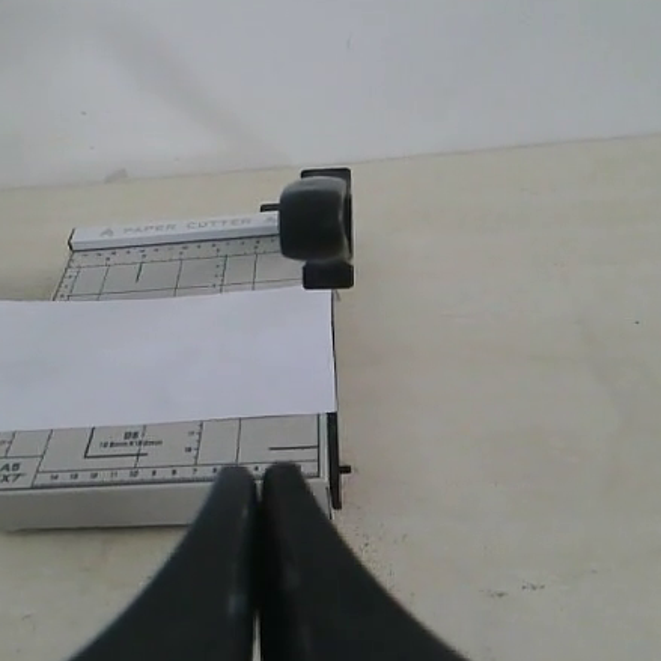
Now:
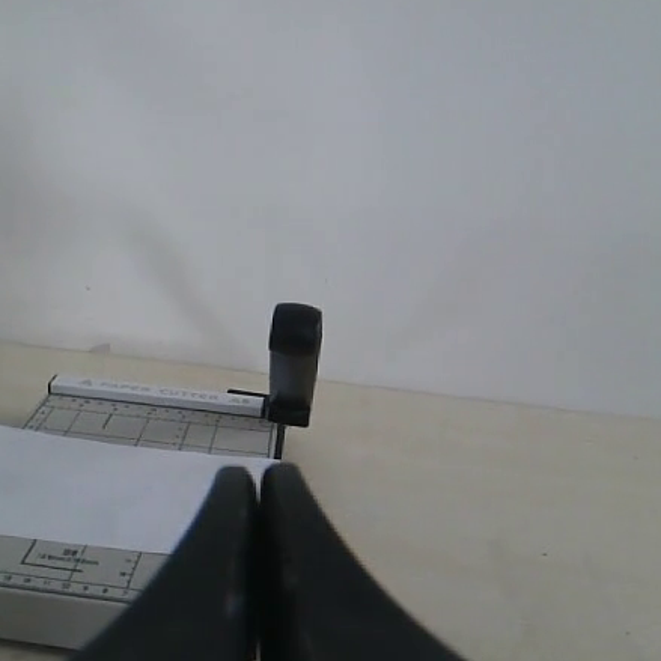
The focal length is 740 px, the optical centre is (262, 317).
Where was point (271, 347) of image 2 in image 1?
[289, 247]
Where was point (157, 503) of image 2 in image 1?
[208, 361]
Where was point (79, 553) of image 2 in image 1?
[139, 434]
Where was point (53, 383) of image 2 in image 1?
[73, 240]
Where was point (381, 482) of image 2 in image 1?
[445, 274]
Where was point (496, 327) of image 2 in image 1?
[558, 57]
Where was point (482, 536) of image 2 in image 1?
[565, 317]
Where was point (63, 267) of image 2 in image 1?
[49, 95]
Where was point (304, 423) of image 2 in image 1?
[348, 283]
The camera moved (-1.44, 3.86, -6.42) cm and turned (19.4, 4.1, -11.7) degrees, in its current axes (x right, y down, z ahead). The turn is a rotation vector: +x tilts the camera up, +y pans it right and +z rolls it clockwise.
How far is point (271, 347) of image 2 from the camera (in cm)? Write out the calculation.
In image 1: (289, 247)
Lens distortion: small
Without the rotation = (289, 247) rotated by (-19.4, -4.1, 11.7) degrees = (224, 501)
Shift in y = 501 - 347 = 154 px
Pixels from centre = 501 - 317 = 184 px
Depth = (focal length · move down - pixels from centre · move ahead) / shift = (740 · 3.86 - 184 · (-6.42)) / 154 = (2856.4 - (-1181.28)) / 154 = 4037.68 / 154 = 26.2 cm
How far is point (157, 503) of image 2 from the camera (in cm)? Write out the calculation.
In image 1: (208, 361)
Lens distortion: small
Without the rotation = (208, 361) rotated by (-19.4, -4.1, 11.7) degrees = (112, 609)
Shift in y = 609 - 503 = 106 px
Pixels from centre = 609 - 317 = 292 px
Depth = (focal length · move down - pixels from centre · move ahead) / shift = (740 · 3.86 - 292 · (-6.42)) / 106 = (2856.4 - (-1874.64)) / 106 = 4731.04 / 106 = 44.6 cm
